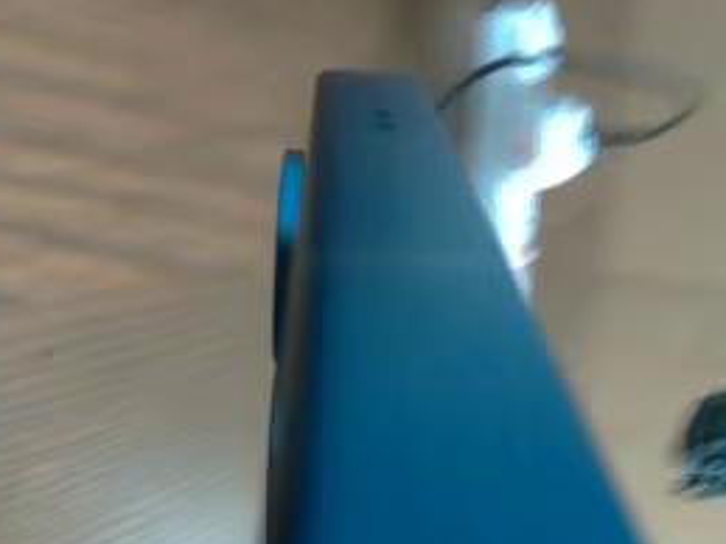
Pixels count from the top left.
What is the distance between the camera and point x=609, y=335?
952 millimeters
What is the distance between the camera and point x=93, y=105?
275 millimeters
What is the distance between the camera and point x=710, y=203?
891 millimeters
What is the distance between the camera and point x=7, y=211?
249 millimeters
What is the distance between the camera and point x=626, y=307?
942 millimeters
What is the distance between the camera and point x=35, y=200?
258 millimeters
